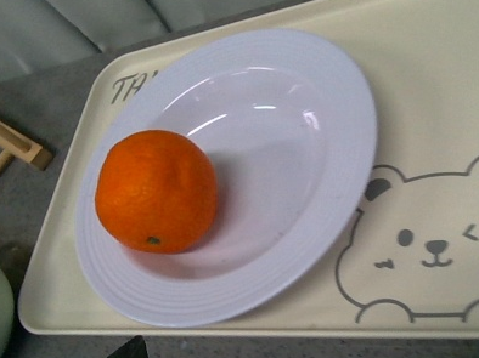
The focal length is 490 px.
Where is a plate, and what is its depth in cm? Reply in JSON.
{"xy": [276, 102], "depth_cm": 35.8}
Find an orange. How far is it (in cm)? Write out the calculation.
Location: (157, 189)
Edge pixels: (98, 181), (217, 201)
Apparent span = √((217 − 98)² + (201 − 181)²) = 121 px
True span ≈ 7.2 cm
Depth = focal length × true span ÷ apparent span = 490 × 7.2 ÷ 121 = 29.2 cm
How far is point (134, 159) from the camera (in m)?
0.284
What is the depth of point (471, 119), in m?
0.290
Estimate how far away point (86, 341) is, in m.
0.339
